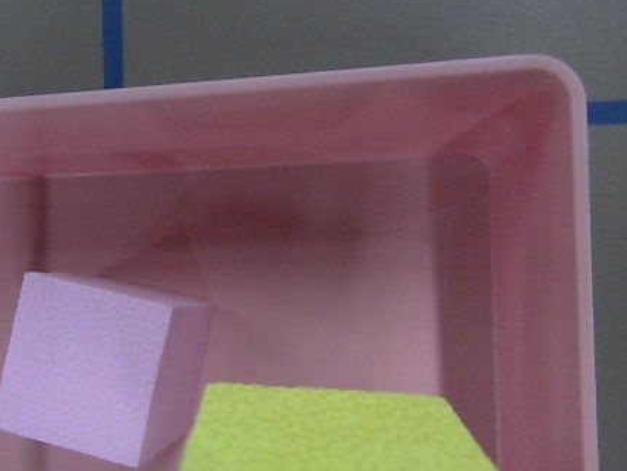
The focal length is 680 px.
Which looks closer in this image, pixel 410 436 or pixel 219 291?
pixel 410 436

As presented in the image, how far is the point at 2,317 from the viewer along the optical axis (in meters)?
0.315

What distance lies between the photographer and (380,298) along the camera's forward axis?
0.298 metres

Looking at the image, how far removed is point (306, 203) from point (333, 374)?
0.077 meters

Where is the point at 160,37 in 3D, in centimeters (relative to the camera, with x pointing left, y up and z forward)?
(7.2, 9.3, 31.7)

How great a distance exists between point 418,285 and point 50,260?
172 mm

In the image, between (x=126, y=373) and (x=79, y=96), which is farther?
(x=126, y=373)

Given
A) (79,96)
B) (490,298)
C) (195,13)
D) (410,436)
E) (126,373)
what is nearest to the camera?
(410,436)

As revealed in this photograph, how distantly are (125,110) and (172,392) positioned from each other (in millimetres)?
112

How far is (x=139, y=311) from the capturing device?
0.244 m

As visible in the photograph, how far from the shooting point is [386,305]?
298 millimetres

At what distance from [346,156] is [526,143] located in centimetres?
8.0

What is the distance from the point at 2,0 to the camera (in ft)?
1.068

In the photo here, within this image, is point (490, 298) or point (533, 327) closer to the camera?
point (533, 327)

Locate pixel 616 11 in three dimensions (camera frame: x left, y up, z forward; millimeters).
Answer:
(-126, 94, 297)

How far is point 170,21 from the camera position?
1.039 feet

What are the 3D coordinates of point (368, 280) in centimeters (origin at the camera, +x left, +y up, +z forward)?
(-2.4, -2.0, 29.9)

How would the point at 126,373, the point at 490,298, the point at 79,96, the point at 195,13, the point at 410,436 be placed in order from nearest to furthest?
the point at 410,436
the point at 79,96
the point at 126,373
the point at 490,298
the point at 195,13

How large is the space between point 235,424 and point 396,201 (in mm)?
192

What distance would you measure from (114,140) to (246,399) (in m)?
0.158

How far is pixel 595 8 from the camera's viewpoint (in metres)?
0.298

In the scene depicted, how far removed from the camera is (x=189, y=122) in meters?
0.240

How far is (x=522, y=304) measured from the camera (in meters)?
0.258
